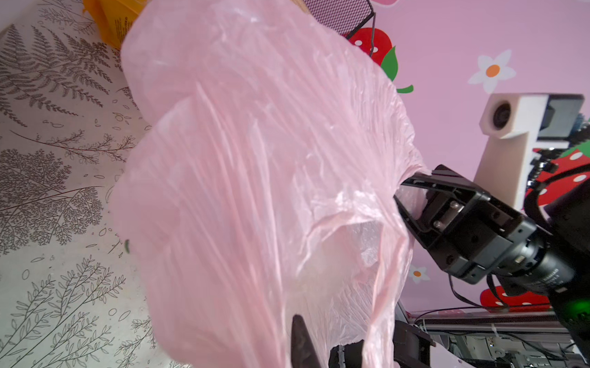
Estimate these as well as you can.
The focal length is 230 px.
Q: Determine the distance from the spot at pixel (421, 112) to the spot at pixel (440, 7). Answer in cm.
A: 16.8 centimeters
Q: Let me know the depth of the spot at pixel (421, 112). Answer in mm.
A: 500 millimeters
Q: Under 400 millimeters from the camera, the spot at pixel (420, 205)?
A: Yes
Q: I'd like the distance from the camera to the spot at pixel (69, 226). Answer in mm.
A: 211 millimeters
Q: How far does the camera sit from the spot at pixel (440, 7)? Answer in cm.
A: 43.1 centimeters
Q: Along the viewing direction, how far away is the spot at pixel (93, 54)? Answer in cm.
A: 28.0 centimeters
